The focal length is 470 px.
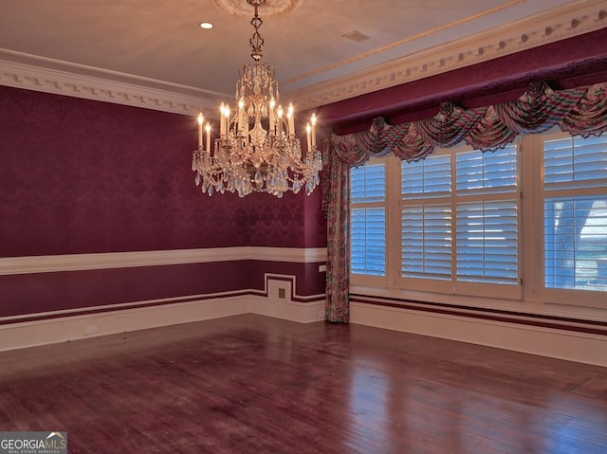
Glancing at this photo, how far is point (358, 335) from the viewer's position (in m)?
5.32

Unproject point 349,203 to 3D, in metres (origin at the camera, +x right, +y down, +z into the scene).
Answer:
(0.59, -0.31, 6.11)

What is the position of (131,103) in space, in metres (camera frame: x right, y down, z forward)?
(-2.07, -1.49, 5.70)

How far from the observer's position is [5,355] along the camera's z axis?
4582mm

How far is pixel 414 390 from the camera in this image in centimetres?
356

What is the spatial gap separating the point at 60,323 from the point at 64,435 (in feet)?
8.64

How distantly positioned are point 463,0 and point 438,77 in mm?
1184

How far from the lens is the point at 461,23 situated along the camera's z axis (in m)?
3.91

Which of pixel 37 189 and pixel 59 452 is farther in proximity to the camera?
pixel 37 189

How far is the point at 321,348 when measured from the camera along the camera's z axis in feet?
15.8

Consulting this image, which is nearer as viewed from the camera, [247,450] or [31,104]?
[247,450]

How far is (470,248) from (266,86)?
2.85 m

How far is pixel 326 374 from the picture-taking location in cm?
396

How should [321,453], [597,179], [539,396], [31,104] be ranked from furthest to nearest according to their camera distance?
[31,104] → [597,179] → [539,396] → [321,453]

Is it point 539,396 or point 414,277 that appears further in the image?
point 414,277

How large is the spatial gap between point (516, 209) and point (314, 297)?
2.71m

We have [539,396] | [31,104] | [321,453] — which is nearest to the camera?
[321,453]

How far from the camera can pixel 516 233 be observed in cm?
466

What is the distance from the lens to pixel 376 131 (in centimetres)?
548

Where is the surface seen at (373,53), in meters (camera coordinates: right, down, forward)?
(0.67, -1.68, 4.57)

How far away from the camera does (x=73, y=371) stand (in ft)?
13.4

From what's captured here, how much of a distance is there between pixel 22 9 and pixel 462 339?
5.00 m

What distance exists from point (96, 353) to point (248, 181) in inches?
104
